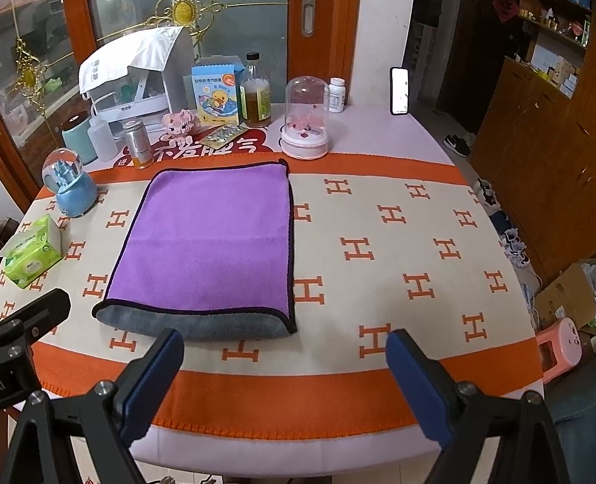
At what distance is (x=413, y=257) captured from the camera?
0.42m

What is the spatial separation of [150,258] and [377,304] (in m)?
0.36

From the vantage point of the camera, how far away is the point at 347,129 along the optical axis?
667 millimetres

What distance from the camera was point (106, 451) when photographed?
0.04m

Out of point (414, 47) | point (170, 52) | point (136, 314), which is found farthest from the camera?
point (414, 47)

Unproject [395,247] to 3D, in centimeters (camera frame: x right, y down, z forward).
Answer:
(16.2, 0.7, 42.9)

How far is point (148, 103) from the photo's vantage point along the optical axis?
566 mm

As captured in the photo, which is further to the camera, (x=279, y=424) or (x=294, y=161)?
(x=294, y=161)

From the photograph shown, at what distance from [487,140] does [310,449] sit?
240.8cm

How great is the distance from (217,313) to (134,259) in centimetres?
18.1

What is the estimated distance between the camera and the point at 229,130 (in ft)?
2.08

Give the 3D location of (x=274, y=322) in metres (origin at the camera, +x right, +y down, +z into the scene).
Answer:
(-0.029, 0.099, 0.321)

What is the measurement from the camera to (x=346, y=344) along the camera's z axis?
32.8 centimetres

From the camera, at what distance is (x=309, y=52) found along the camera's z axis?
2.149 ft

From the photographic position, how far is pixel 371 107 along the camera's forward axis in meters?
0.78

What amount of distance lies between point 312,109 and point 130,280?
457 millimetres

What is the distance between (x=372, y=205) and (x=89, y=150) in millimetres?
737

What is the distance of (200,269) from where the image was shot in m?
0.38

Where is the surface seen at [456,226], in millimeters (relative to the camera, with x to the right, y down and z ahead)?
(314, -34, 469)

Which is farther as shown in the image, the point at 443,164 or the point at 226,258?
the point at 443,164

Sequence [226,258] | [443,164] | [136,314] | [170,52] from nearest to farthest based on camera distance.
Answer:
[136,314] → [226,258] → [170,52] → [443,164]

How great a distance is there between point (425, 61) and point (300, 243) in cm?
351.3

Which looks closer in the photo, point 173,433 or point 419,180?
point 173,433
